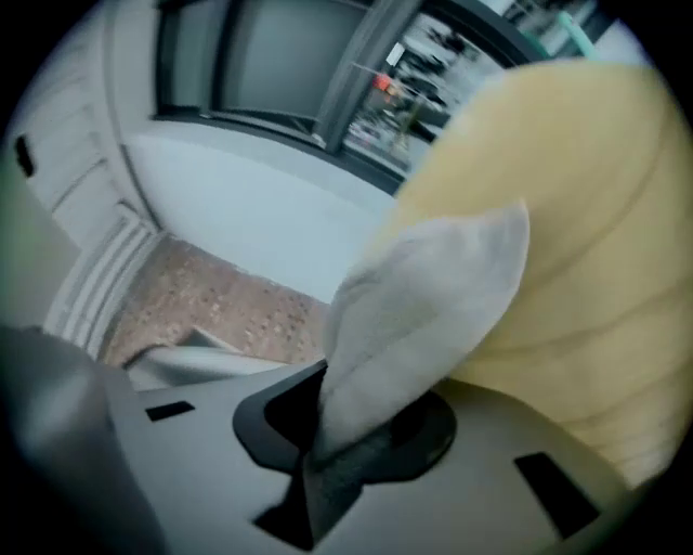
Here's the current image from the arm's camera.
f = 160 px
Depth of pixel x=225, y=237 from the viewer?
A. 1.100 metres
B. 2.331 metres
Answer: A. 1.100 metres
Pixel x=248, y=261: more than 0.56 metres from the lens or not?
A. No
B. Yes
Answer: B. Yes
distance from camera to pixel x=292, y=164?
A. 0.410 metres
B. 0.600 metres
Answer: B. 0.600 metres
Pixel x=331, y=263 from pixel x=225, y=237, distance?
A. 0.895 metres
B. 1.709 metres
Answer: A. 0.895 metres
